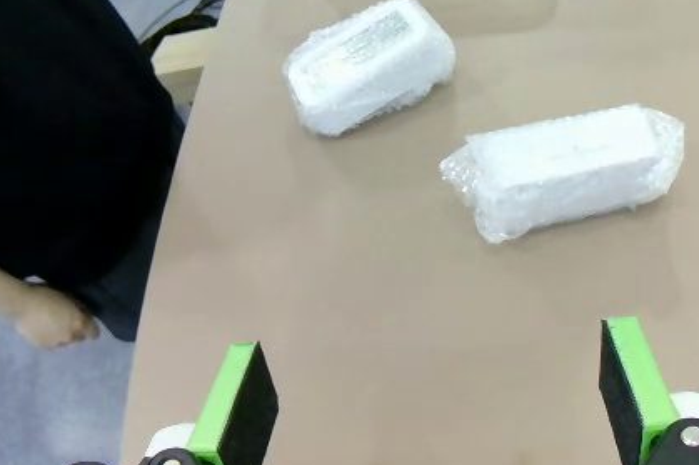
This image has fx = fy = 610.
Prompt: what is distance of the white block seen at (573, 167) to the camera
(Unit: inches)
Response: Its depth is about 17.0 in.

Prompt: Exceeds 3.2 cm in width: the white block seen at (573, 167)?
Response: yep

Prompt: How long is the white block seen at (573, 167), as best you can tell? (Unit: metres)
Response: 0.170 m or so.

